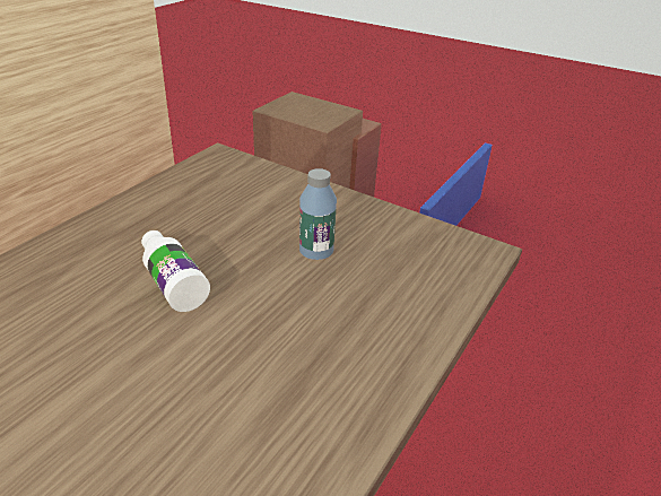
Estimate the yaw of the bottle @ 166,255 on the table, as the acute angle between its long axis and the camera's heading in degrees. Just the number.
37
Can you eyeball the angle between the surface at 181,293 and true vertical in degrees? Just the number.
0
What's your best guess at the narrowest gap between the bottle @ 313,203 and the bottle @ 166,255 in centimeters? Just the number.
15.5
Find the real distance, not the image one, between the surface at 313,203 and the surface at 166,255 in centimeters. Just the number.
20.5
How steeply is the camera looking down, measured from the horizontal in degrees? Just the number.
36
